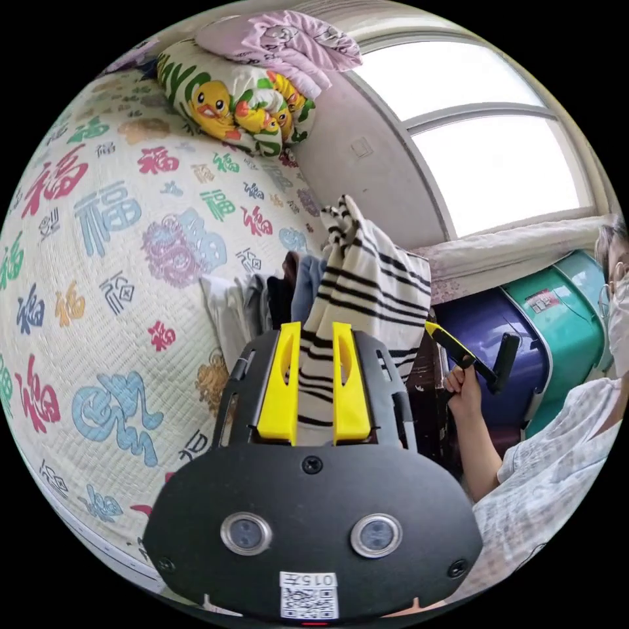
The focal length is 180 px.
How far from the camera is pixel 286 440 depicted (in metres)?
0.060

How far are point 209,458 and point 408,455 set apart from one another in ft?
0.214

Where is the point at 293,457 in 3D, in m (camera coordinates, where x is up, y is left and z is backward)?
(-0.042, 0.007, -0.047)

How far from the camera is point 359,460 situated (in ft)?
0.151

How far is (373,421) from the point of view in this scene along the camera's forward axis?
0.064 metres

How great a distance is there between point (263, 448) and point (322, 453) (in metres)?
0.019

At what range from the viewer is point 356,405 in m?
0.070

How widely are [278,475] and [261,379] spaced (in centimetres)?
4.4

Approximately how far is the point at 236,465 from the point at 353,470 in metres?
0.036

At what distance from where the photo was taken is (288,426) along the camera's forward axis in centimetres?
6.2

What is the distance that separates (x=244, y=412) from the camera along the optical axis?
6.6 cm

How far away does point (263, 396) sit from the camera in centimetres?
7.2

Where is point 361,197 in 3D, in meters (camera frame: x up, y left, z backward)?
(0.510, -0.184, -0.650)

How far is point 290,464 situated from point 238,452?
17 millimetres

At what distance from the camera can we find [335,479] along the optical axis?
4.2 cm

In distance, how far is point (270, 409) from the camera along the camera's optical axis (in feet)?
0.223

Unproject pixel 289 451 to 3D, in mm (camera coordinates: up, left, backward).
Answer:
(-41, 9, -49)
